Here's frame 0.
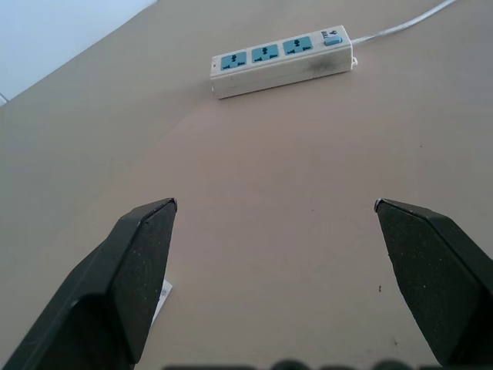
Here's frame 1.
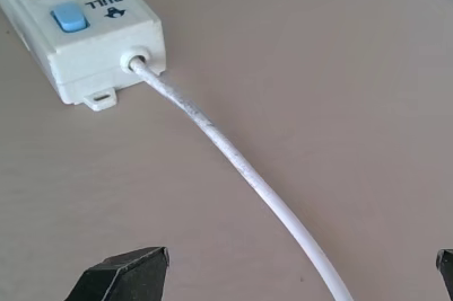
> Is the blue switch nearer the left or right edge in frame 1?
left
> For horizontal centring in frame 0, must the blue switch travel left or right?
left
